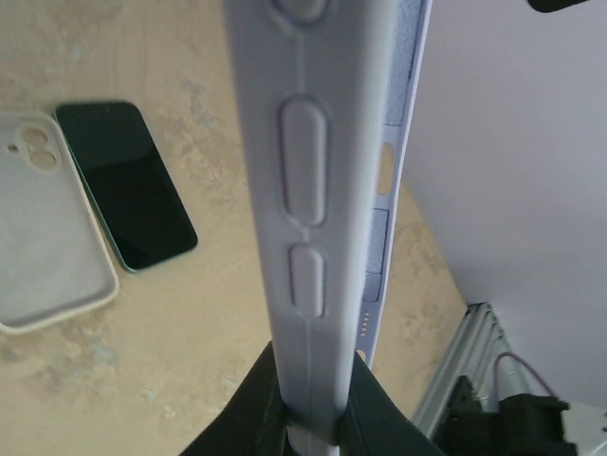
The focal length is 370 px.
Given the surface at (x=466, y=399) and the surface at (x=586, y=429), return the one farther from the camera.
surface at (x=466, y=399)
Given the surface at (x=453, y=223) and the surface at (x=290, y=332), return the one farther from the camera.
surface at (x=453, y=223)
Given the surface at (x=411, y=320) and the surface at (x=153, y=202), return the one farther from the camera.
surface at (x=411, y=320)
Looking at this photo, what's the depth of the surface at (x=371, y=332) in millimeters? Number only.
127
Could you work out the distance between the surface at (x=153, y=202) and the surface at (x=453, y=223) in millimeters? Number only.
607
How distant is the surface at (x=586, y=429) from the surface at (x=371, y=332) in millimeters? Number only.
436
